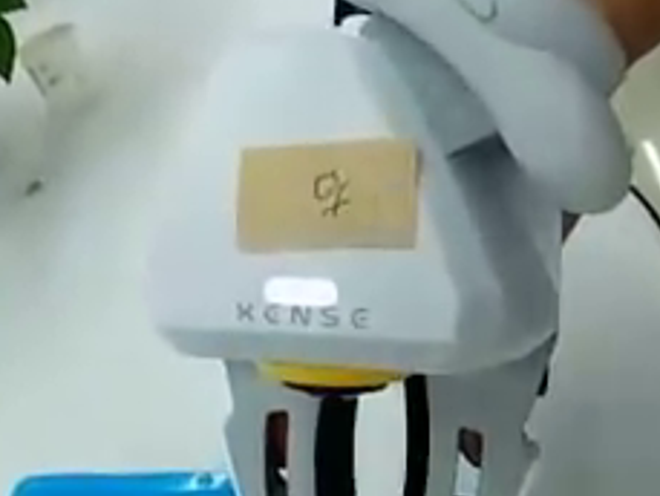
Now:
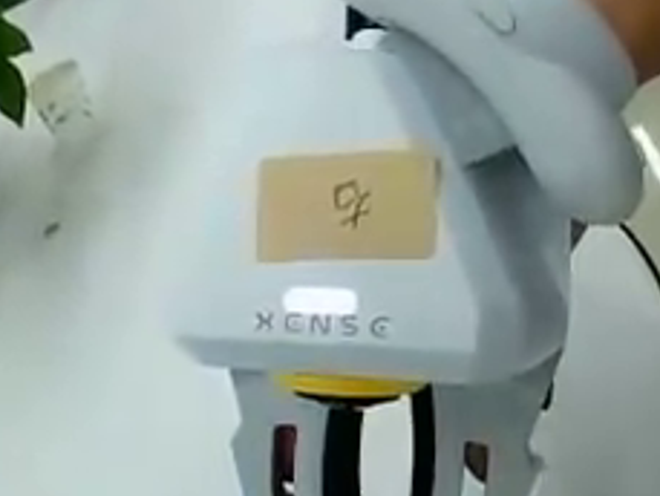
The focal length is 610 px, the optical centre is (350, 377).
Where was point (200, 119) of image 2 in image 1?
[195, 85]
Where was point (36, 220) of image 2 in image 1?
[19, 179]
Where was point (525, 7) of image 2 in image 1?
moved
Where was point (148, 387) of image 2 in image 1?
[115, 344]
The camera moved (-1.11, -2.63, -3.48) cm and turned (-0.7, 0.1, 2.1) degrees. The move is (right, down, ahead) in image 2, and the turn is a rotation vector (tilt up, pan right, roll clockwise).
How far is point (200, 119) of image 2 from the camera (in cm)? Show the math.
Same point in image 1: (195, 85)
Lens distortion: too large to triangulate
Estimated depth ~ 57.0 cm
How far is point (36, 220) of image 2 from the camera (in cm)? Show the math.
Same point in image 1: (19, 179)
Lens distortion: too large to triangulate
Estimated depth ~ 52.7 cm
